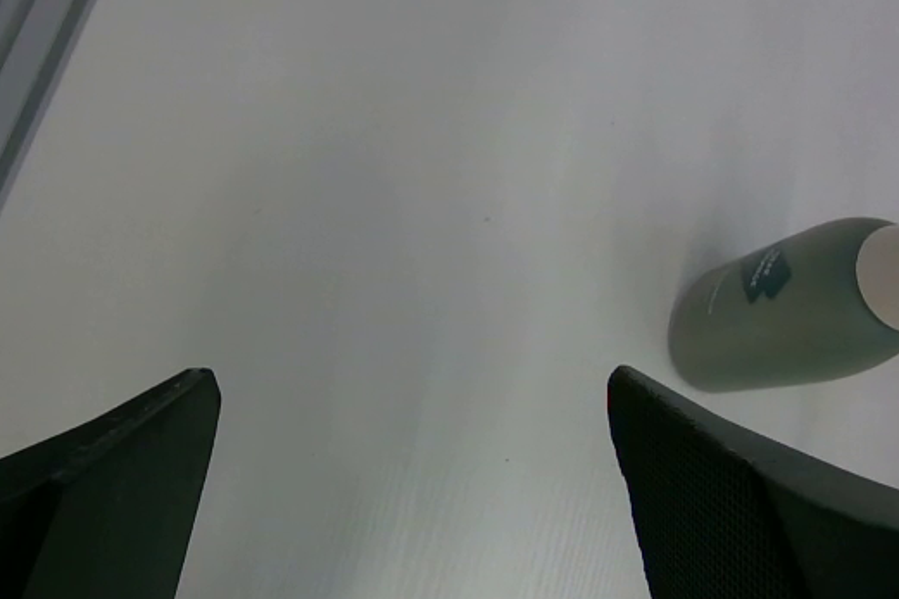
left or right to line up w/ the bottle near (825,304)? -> right
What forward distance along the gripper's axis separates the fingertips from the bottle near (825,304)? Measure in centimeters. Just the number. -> 10.9
